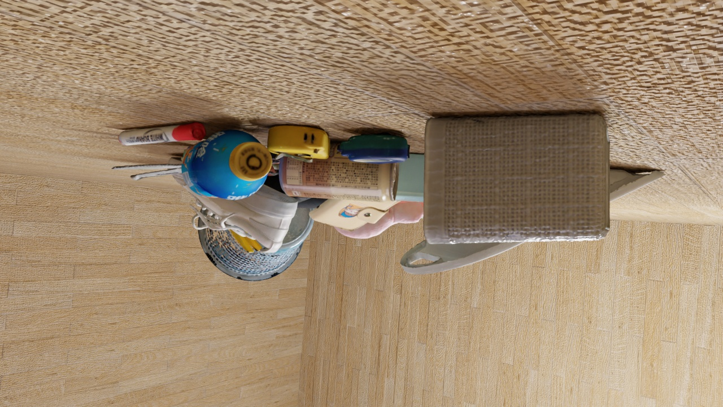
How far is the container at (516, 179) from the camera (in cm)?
36.9
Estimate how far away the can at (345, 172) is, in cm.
53.2
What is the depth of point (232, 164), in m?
0.464
